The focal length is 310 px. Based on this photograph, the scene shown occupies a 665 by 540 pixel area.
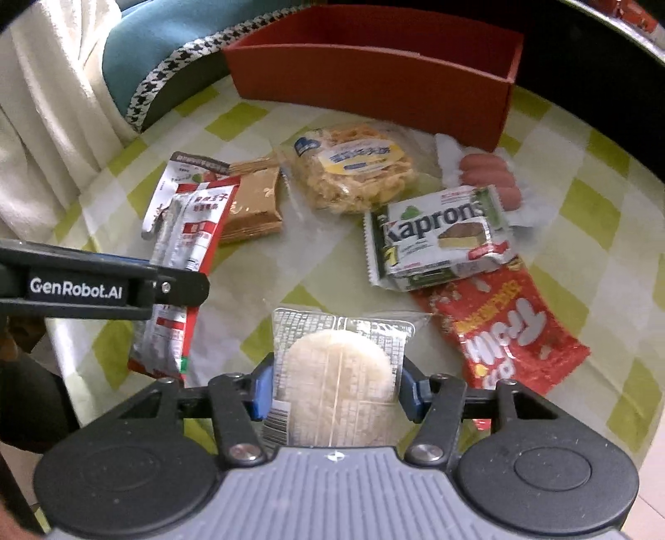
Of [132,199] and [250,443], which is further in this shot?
[132,199]

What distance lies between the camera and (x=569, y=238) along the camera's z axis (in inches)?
7.01

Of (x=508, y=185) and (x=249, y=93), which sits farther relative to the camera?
(x=249, y=93)

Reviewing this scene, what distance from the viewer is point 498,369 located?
0.463 feet

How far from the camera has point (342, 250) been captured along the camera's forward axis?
20.1 centimetres

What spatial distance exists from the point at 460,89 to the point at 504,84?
0.115ft

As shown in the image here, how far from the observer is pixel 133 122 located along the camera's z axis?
0.28m

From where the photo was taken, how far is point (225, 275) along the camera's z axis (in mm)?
208

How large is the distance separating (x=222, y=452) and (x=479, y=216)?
0.17m

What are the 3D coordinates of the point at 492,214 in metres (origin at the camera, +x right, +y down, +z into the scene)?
(0.091, -0.044, 0.161)

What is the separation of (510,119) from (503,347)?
22.8 centimetres

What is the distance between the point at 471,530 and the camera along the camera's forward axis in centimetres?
3.5

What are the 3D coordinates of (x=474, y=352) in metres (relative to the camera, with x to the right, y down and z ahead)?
(0.072, 0.033, 0.147)

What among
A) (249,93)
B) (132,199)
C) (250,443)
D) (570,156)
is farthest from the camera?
(249,93)

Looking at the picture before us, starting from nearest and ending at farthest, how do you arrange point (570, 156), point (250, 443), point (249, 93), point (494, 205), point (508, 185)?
point (250, 443), point (494, 205), point (508, 185), point (570, 156), point (249, 93)

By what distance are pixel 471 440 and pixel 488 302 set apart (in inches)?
3.02

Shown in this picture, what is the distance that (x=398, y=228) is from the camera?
0.18 meters

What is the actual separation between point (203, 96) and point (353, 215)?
288mm

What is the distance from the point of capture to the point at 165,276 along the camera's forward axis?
123 millimetres

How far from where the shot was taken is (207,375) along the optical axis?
0.608 feet

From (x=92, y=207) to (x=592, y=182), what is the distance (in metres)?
0.52

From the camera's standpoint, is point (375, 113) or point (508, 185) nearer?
point (508, 185)

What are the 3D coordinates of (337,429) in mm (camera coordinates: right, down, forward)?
(1, 55, 112)
